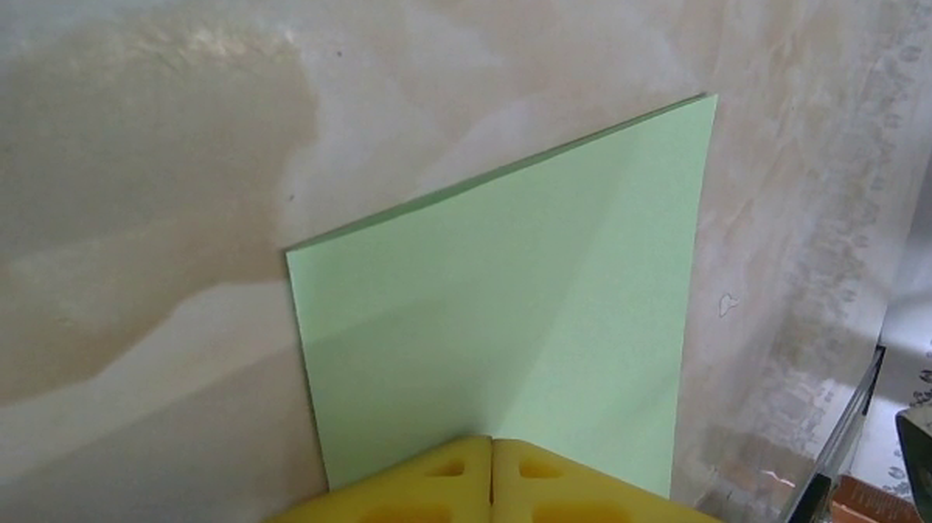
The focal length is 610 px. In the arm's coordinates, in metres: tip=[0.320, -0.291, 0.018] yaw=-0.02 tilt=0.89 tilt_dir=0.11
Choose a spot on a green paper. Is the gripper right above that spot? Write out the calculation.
Green paper: at (508, 303)
Where the gripper would land: (475, 459)
Offset right in the picture: about 0.006 m
Offset up in the picture: about 0.025 m
Picture right, in the arm's axes = (cos(yaw), sin(yaw)) = (cos(-0.02), sin(-0.02)) = (1.000, -0.020)
Picture up, in the arm's axes = (-sin(yaw), cos(yaw)) = (0.020, 1.000)
Move = offset right * picture right + offset up * picture up = 0.006 * (1.000, -0.020) + 0.025 * (0.020, 1.000) = (0.007, 0.025) m
Target = tip + move = (0.320, -0.291) + (0.007, 0.025) = (0.327, -0.266) m
Distance to move = sqrt(0.007^2 + 0.025^2) = 0.026 m
Lined up (within 0.02 m)? 0.026 >= 0.02, so no
